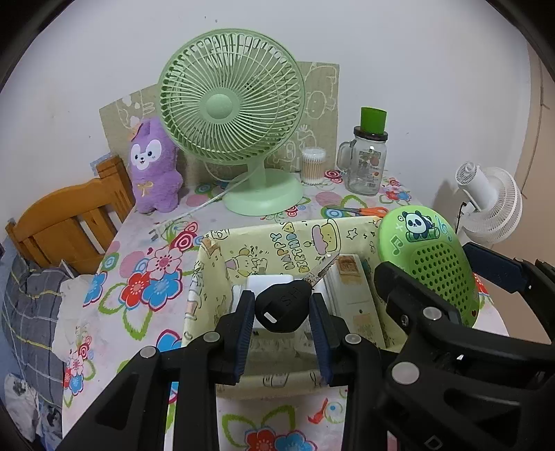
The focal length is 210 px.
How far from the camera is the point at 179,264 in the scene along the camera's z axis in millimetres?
317

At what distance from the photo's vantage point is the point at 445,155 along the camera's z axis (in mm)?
520

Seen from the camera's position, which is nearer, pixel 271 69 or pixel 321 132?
pixel 271 69

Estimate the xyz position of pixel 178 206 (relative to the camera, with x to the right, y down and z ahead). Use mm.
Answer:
(-232, -82, 444)

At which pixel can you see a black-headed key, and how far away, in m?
[283,307], 0.119 m

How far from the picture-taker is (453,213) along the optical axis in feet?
2.32

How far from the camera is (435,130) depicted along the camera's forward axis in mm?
462

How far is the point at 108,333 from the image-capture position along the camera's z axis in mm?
220

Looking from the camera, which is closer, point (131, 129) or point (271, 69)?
point (271, 69)

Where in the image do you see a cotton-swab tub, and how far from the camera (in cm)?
[312, 165], 44.3 cm

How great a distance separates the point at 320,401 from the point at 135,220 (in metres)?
0.51

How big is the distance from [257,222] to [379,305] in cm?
25.5

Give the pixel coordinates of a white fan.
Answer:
(493, 205)

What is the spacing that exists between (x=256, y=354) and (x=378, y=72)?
61.4 cm

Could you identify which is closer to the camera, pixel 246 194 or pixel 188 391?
pixel 188 391

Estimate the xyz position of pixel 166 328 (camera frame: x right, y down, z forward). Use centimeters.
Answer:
(-14.9, 11.3, 23.6)

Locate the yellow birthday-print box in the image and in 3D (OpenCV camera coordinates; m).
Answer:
(222, 250), at (-0.063, 0.008, 0.228)

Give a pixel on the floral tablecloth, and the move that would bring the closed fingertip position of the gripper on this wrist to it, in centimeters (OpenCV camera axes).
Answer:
(146, 264), offset (-23.4, 0.3, 19.0)

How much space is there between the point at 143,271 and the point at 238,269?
0.20 meters

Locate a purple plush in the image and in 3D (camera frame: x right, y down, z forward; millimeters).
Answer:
(153, 167), at (-267, -159, 371)

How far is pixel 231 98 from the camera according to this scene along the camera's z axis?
21.6cm

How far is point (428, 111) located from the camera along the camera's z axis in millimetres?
420

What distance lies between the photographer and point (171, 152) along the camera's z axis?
38.6cm
